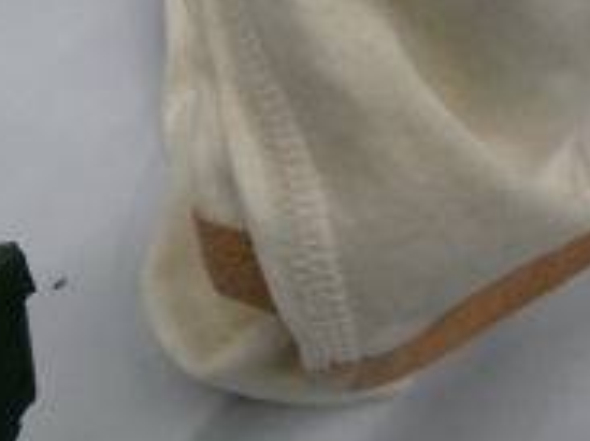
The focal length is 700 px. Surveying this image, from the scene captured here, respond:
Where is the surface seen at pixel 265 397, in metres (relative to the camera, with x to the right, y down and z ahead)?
(-0.005, 0.033, 0.129)

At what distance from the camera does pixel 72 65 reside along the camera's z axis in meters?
0.175

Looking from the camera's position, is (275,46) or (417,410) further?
(417,410)

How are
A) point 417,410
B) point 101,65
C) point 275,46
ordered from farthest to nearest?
point 101,65
point 417,410
point 275,46

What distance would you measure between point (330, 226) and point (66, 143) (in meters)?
0.088

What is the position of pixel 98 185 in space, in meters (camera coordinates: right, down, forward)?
(-0.044, -0.008, 0.157)

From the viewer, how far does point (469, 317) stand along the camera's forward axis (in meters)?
0.128

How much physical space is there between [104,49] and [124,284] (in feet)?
0.216

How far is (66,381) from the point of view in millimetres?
134

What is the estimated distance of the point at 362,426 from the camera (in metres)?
0.132

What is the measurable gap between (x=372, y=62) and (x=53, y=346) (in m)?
0.087

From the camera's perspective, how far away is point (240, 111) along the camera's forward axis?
9.0 cm

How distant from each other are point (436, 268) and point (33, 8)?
13.4cm

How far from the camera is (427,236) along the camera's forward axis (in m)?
0.101

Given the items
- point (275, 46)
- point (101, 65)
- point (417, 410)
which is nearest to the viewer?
point (275, 46)

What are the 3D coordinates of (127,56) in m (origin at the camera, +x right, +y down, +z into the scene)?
(-0.041, -0.040, 0.177)

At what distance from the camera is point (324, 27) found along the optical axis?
3.48 inches

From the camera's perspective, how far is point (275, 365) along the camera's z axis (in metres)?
0.122

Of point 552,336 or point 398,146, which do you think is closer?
point 398,146

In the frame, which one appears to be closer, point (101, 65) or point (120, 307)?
point (120, 307)

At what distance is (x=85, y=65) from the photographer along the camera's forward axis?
17.5cm

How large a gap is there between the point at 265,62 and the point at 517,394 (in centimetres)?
8.8

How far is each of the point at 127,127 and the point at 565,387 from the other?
0.369 ft
